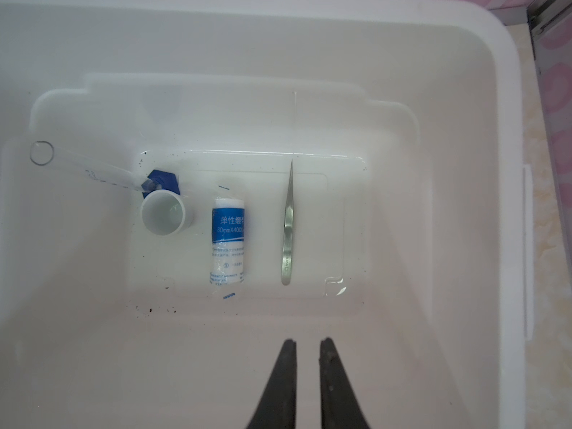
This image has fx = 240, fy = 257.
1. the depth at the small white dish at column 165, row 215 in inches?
~10.7 in.
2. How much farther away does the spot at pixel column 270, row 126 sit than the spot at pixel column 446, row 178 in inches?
~2.9 in.
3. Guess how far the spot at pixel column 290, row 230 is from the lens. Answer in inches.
~11.0 in.
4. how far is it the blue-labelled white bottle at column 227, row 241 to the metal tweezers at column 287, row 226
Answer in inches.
~2.7 in.
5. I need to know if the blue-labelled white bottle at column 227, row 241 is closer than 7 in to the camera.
No.
